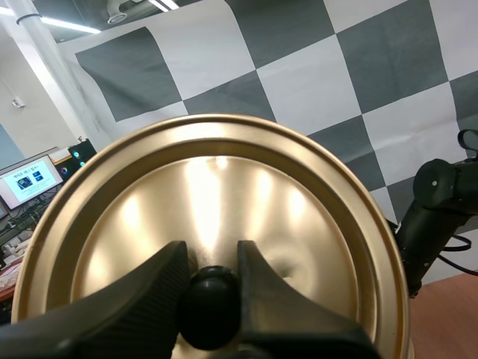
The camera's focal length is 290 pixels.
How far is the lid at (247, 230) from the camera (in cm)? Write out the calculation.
Actual size ≈ 16.1 cm
Opposite edges: (47, 210), (394, 245)
Size in the image = √((394 - 47)² + (245 - 210)²) = 349 px
Depth = focal length · actual size / size in the image = 290 · 16.1 / 349 = 13.4 cm
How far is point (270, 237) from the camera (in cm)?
14.4
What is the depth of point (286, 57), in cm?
54.9
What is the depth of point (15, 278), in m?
1.792
